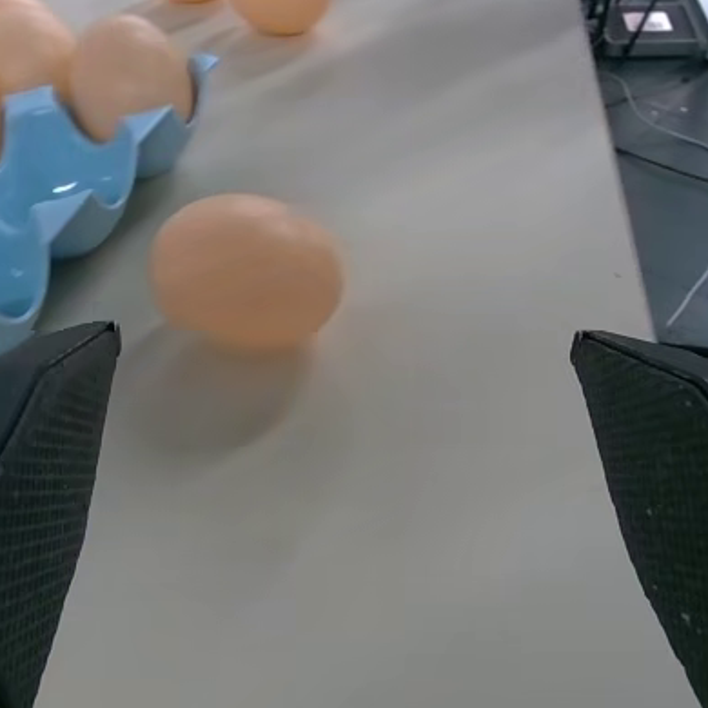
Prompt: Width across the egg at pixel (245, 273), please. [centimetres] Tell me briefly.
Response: About 4.5 centimeters, judging by the image.

